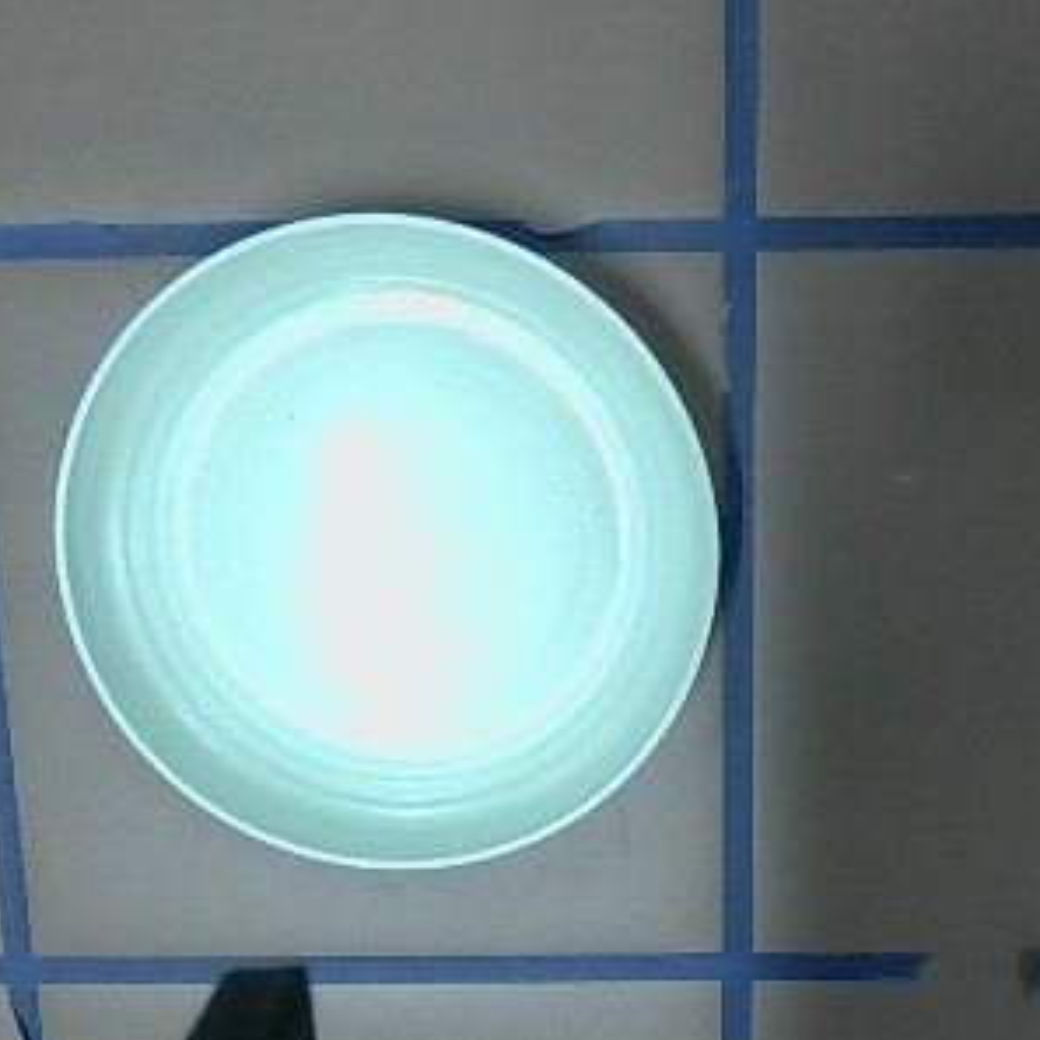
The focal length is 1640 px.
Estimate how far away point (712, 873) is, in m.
0.529
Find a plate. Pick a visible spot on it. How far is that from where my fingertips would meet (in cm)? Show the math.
Where the fingertips would meet: at (805, 1008), depth ≈ 15.9 cm
Plate: at (390, 544), depth ≈ 50.0 cm
Ahead = object depth − fingertip depth = 50.0 − 15.9 = 34.1 cm
Right of the fingertips ≈ -10.2 cm
Down from the fingertips ≈ -5.9 cm
Straight-line distance = √(ahead² + right² + down²) = √(34.1² + (-10.2)² + (-5.9)²) = 36.1 cm
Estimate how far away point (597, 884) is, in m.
0.531
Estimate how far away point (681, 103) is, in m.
0.475
